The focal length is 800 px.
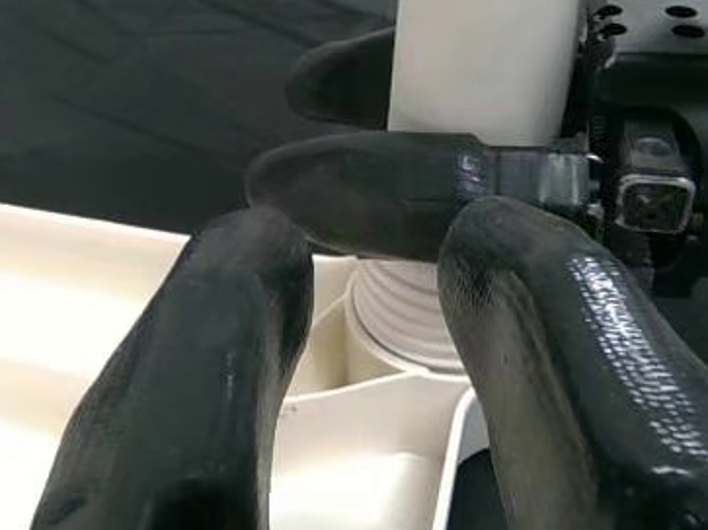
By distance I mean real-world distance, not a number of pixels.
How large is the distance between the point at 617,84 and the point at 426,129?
3.6 cm

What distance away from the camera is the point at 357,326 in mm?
184

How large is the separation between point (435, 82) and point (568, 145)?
0.03 meters

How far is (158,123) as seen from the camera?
0.29 metres

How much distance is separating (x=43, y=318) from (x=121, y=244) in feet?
0.10

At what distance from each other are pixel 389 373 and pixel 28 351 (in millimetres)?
94

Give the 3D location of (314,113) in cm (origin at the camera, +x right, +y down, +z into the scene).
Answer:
(-1.0, -4.1, 21.2)

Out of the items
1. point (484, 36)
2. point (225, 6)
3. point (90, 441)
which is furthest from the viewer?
point (225, 6)

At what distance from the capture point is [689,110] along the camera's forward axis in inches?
5.63

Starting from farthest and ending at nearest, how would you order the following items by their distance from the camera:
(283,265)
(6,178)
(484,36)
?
(6,178) > (484,36) > (283,265)

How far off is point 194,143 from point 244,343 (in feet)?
0.75

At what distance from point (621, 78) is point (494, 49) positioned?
2.4 centimetres

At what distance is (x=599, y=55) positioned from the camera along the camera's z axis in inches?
6.01

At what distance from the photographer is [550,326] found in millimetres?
70

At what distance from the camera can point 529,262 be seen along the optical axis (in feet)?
0.25

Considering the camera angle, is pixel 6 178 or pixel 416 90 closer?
pixel 416 90

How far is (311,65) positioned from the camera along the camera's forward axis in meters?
0.21

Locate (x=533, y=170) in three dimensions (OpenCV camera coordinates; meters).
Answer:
(0.032, -0.017, 0.144)

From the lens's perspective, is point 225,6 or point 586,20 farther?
point 225,6

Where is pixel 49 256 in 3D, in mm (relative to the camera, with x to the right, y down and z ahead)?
(-84, -2, 215)

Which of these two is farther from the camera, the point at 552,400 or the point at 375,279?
the point at 375,279

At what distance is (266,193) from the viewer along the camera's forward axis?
16.2 centimetres

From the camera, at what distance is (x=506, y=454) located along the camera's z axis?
7.9 centimetres
